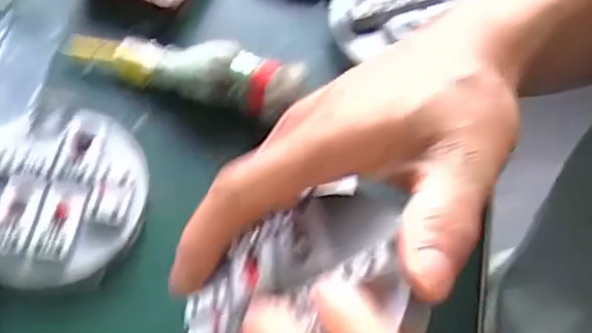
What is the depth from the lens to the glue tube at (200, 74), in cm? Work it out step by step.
Edge pixels: (73, 35), (300, 98)
Actual span across the line of sight: about 14.5 cm
Span in the image = sqrt((300 - 73)^2 + (98 - 35)^2) = 236 px
Focal length: about 660 px
Depth = focal length * actual span / span in the image = 660 * 14.5 / 236 = 40.6 cm
